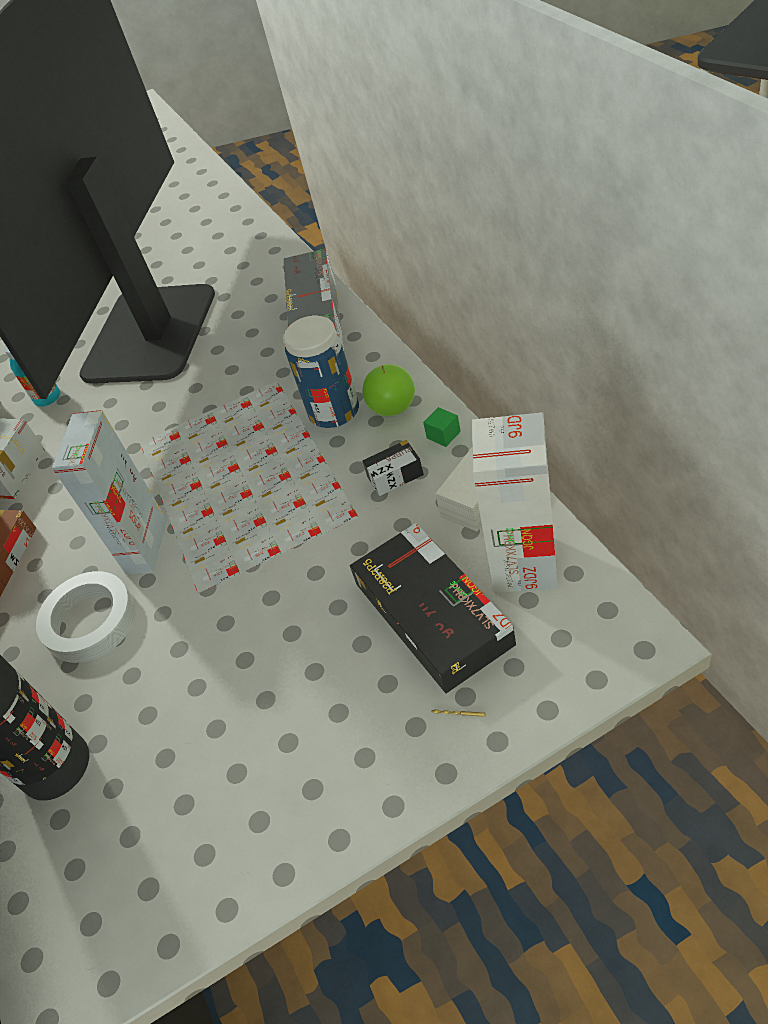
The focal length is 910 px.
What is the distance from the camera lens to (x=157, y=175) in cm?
143.1

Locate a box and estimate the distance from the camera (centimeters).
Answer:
(515, 501), 86.2 centimeters

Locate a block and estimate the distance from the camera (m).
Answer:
(442, 426), 1.116 m

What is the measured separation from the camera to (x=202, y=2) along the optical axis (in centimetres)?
299.5

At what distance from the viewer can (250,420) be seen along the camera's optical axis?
1.238m

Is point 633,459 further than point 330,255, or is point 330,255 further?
point 330,255

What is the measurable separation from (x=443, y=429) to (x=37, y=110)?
0.644 metres

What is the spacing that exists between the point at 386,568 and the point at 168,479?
372 millimetres

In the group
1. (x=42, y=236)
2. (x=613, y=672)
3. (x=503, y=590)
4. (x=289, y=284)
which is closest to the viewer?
(x=613, y=672)

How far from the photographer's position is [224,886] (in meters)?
0.833

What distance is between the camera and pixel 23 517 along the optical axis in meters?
1.157

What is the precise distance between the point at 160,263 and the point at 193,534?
2.069 feet

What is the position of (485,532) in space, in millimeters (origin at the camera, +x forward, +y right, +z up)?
(901, 101, -20)

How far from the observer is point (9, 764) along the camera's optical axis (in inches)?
33.91

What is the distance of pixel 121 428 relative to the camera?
1281 mm

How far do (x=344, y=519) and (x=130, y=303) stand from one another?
51.4cm

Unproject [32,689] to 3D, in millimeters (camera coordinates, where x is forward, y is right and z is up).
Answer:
(867, -337, -170)

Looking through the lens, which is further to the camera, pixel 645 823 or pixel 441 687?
pixel 645 823

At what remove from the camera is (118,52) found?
1319mm
